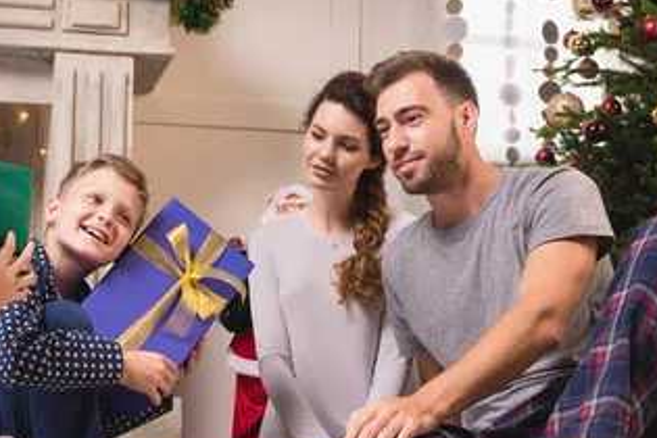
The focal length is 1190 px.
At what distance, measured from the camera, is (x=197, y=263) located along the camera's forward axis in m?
2.04

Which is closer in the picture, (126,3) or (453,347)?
(453,347)

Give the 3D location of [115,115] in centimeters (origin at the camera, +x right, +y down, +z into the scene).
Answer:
(-56, -27, 314)

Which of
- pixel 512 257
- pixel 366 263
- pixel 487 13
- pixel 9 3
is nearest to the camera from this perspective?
pixel 512 257

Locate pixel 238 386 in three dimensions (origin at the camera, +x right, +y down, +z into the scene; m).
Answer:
(-0.21, 0.40, 2.80)

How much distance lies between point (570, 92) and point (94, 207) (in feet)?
6.81

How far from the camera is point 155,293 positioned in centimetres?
201

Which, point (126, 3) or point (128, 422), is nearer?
point (128, 422)

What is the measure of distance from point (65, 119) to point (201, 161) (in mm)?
640

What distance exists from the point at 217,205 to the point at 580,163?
3.60ft

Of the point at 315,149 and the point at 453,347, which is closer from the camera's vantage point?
the point at 453,347

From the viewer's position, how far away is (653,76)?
3419 mm

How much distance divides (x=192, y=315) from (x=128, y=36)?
4.41 ft

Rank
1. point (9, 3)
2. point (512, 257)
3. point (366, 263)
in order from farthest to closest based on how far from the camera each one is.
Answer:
point (9, 3) > point (366, 263) > point (512, 257)

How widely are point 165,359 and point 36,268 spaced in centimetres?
26

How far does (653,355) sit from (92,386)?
82cm

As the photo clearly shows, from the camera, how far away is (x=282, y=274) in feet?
7.90

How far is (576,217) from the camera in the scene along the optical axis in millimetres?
1673

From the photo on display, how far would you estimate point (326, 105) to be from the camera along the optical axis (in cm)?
236

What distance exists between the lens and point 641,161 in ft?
11.1

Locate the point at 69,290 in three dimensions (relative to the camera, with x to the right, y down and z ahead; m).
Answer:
(-0.45, 0.13, 2.07)

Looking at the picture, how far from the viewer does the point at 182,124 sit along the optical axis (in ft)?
12.0

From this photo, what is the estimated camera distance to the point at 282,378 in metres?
2.33
